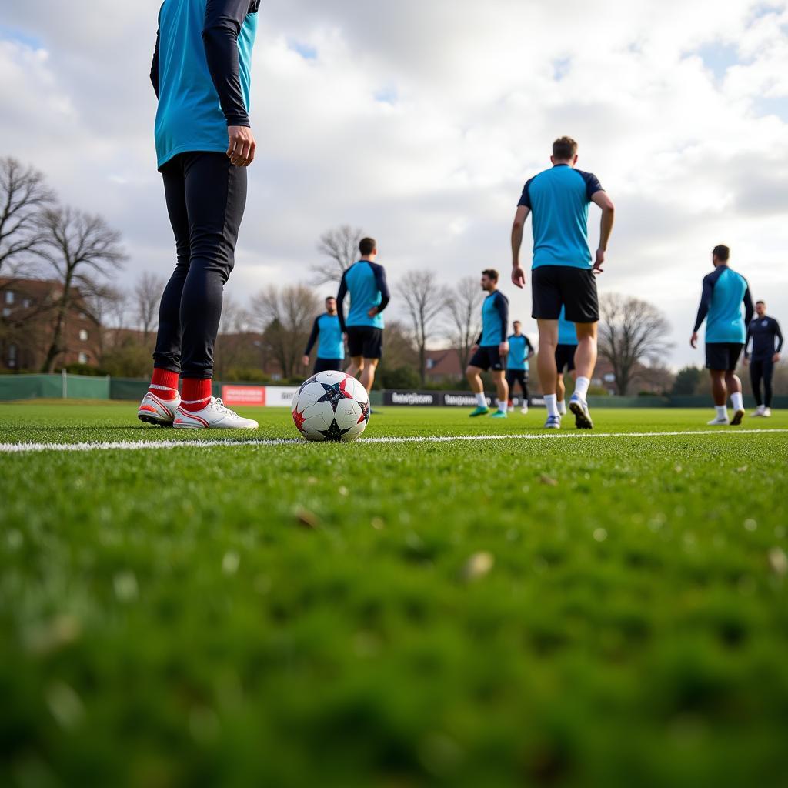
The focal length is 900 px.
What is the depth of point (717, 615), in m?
1.53
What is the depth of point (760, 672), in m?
1.46
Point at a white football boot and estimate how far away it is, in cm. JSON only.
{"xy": [212, 418], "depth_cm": 299.4}
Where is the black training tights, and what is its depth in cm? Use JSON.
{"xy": [198, 257], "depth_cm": 292.6}
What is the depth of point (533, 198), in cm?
429.9
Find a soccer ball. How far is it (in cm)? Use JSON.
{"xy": [331, 407], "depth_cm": 289.3}
